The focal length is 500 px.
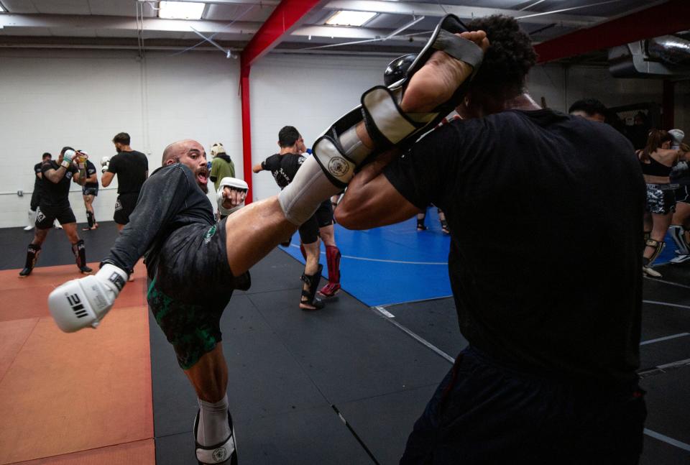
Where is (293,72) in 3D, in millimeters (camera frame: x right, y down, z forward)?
(-1314, -4098, 12656)

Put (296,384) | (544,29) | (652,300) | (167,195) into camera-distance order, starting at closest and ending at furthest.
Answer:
(167,195) → (296,384) → (652,300) → (544,29)

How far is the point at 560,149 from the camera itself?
1.13 metres

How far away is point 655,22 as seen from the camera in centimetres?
861

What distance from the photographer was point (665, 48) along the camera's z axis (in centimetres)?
1021

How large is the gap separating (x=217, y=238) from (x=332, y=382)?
204cm

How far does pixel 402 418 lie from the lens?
2.86 metres

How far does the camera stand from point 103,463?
249 cm

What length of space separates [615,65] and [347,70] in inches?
249

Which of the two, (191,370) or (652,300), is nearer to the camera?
(191,370)

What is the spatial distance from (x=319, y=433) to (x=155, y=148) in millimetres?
10539

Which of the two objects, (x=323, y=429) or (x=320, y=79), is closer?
(x=323, y=429)

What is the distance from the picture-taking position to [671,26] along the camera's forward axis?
8367 mm

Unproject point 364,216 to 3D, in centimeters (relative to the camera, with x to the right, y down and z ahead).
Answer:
(5, -4, 121)

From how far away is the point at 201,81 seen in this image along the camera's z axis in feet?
39.4

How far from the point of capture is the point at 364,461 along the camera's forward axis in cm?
247

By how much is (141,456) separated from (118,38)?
35.7 ft

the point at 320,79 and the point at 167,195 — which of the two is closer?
the point at 167,195

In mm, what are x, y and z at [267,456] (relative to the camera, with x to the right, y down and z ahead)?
(-402, 1153, 2553)

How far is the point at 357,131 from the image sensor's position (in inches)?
48.8

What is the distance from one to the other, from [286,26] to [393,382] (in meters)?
7.00

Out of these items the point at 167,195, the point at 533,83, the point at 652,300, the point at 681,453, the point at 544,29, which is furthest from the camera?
the point at 533,83

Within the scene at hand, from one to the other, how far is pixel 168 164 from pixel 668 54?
37.6ft
